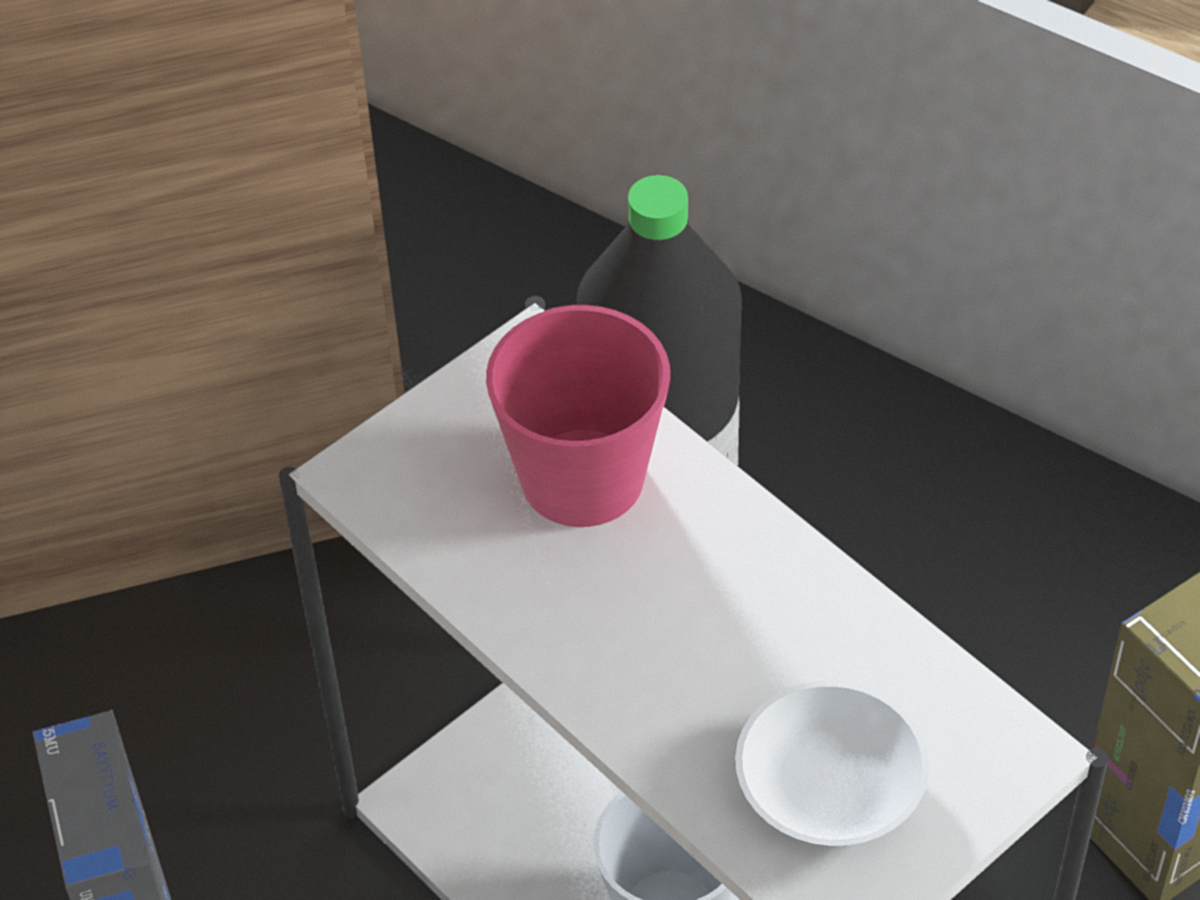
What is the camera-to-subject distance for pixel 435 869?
1.444 meters

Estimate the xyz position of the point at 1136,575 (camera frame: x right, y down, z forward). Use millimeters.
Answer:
(320, 75, 1568)

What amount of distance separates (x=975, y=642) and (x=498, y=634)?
0.448 metres

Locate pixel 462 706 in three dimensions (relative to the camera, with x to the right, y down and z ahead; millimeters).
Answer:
(-80, 148, 1522)

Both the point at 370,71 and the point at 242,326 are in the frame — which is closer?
the point at 242,326

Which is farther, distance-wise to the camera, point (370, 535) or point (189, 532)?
point (189, 532)

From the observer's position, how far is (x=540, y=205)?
177.0 centimetres

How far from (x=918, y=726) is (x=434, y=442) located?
272 mm

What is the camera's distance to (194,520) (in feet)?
5.087

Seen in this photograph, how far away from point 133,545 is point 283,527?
3.54 inches

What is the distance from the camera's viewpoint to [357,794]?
1465 mm

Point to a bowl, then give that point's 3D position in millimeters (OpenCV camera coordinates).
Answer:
[832,763], at (100, 135, 1130)

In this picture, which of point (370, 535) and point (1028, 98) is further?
point (1028, 98)

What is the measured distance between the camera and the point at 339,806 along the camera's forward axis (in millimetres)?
1482

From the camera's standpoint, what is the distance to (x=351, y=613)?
1565 mm

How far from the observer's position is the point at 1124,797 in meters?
1.399

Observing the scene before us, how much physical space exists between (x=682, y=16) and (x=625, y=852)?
0.511 meters

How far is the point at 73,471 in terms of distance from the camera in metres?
1.487
